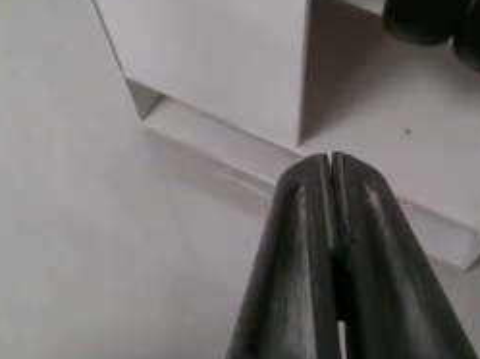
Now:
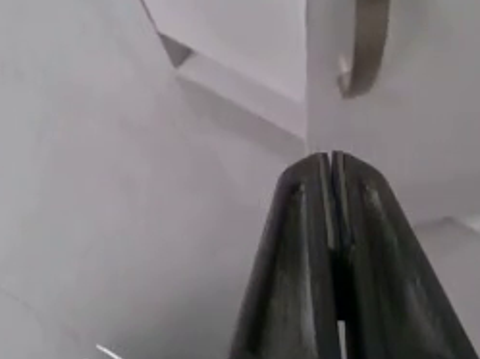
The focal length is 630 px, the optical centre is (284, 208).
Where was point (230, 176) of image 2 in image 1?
[200, 224]
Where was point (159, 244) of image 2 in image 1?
[126, 298]
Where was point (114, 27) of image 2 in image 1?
[79, 85]
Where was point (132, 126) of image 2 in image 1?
[97, 179]
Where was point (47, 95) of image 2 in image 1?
[7, 152]
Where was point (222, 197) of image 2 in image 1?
[193, 246]
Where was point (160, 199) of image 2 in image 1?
[128, 252]
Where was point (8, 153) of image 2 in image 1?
out of view
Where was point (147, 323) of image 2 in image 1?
out of view
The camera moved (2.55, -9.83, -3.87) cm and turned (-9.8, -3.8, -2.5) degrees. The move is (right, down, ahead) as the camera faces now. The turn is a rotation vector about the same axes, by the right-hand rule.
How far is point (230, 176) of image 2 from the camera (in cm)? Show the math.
Match in image 1: (200, 224)
Lens distortion: small
Without the rotation = (200, 224) rotated by (9.8, 3.8, 2.5) degrees = (243, 113)
Disparity in y = 113 - 176 = -63 px
Pixels from centre = 113 - 208 = -95 px
Depth = (focal length × move down - pixels from centre × move ahead) / disparity = (630 × (-9.83) - (-95) × (-3.87)) / (-63) = (-6192.9 - 367.65) / (-63) = -6560.55 / (-63) = 104.1 cm
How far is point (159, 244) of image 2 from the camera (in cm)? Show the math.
Match in image 1: (126, 298)
Lens distortion: small
Without the rotation = (126, 298) rotated by (9.8, 3.8, 2.5) degrees = (170, 183)
Disparity in y = 183 - 244 = -61 px
Pixels from centre = 183 - 208 = -25 px
Depth = (focal length × move down - pixels from centre × move ahead) / disparity = (630 × (-9.83) - (-25) × (-3.87)) / (-61) = (-6192.9 - 96.75) / (-61) = -6289.65 / (-61) = 103.1 cm
